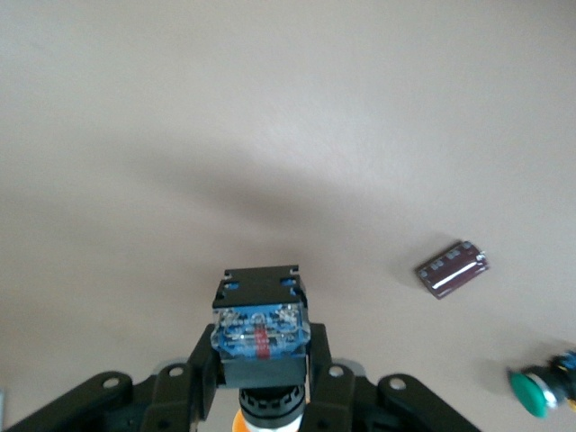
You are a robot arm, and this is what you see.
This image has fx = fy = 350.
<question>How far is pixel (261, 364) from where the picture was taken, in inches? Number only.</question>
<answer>5.1</answer>
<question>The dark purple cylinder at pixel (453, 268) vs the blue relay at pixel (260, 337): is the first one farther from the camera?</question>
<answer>Yes</answer>
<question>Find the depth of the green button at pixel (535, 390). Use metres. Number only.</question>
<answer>0.309</answer>
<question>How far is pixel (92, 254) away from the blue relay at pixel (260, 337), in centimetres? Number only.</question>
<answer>26.1</answer>
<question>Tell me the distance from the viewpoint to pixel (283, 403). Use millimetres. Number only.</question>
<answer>140</answer>
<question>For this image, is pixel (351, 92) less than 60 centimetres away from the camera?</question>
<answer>Yes</answer>
